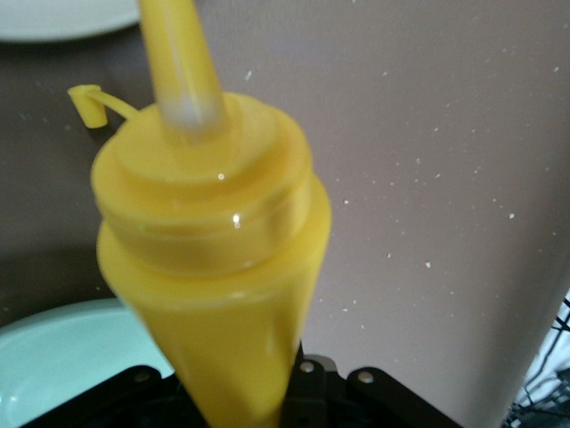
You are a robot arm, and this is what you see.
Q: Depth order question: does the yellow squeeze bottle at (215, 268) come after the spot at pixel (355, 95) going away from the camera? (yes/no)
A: No
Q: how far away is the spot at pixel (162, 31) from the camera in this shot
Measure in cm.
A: I'd say 13.8 cm.
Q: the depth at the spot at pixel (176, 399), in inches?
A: It's about 3.8 in away.
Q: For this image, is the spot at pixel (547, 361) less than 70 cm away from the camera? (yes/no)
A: Yes
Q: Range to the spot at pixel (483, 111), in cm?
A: 22.6 cm from the camera.
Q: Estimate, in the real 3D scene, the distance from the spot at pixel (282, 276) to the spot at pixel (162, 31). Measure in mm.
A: Roughly 110 mm.
